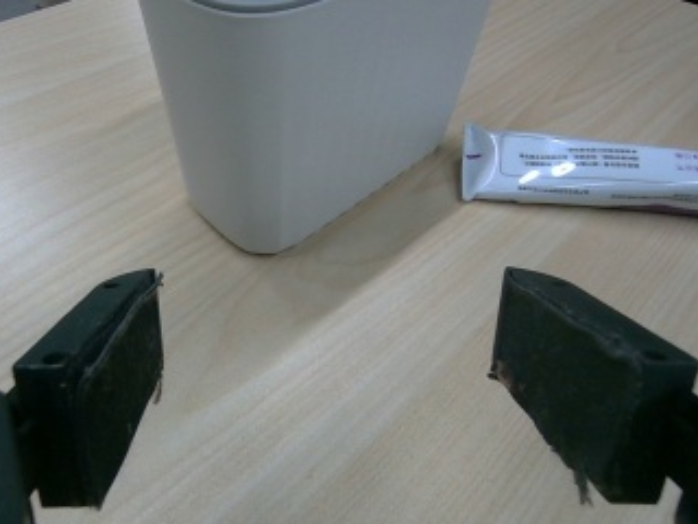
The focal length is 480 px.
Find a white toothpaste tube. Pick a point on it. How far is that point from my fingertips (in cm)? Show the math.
Where the fingertips would meet: pixel (332, 293), depth ~ 11.4 cm
White toothpaste tube: pixel (535, 169), depth ~ 23.5 cm
Ahead = object depth - fingertip depth = 23.5 - 11.4 = 12.1 cm
Right of the fingertips ~ 11.2 cm
Down from the fingertips ~ -5.4 cm
Distance = sqrt(ahead**2 + right**2 + down**2) = sqrt(12.1**2 + 11.2**2 + (-5.4)**2) = 17.3 cm
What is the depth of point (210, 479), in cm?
15.6
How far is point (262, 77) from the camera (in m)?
0.145
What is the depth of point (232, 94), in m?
0.152
